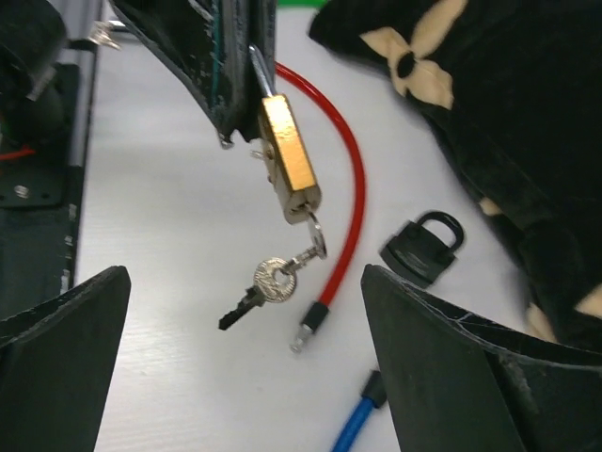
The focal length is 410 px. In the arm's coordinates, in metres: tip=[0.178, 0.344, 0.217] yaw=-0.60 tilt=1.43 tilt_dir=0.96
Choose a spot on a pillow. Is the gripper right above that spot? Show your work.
Pillow: at (522, 72)
Where the gripper would land: (217, 379)
Offset right in the picture ≈ 0.262 m
Offset up in the picture ≈ 0.248 m
Picture right, in the arm's axes = (cos(yaw), sin(yaw)) = (cos(-0.60), sin(-0.60)) = (0.825, -0.565)
Picture up, in the arm's axes = (-sin(yaw), cos(yaw)) = (0.565, 0.825)
Move = offset right × picture right + offset up × picture up = 0.262 × (0.825, -0.565) + 0.248 × (0.565, 0.825) = (0.356, 0.057) m
Target = tip + move = (0.178, 0.344) + (0.356, 0.057) = (0.534, 0.401) m
Distance to move = √(0.356² + 0.057²) = 0.361 m
Lined up (within 0.02 m)? 0.361 ≥ 0.02, so no
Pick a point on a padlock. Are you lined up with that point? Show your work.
Padlock: at (417, 254)
Where the gripper would land: (217, 379)
Offset right in the picture ≈ 0.170 m
Offset up in the picture ≈ 0.101 m
Picture right, in the arm's axes = (cos(yaw), sin(yaw)) = (cos(-0.60), sin(-0.60)) = (0.825, -0.565)
Picture up, in the arm's axes = (-sin(yaw), cos(yaw)) = (0.565, 0.825)
Move = offset right × picture right + offset up × picture up = 0.170 × (0.825, -0.565) + 0.101 × (0.565, 0.825) = (0.197, -0.013) m
Target = tip + move = (0.178, 0.344) + (0.197, -0.013) = (0.375, 0.331) m
Distance to move = √(0.197² + (-0.013)²) = 0.197 m
Lined up (within 0.02 m)? 0.197 ≥ 0.02, so no
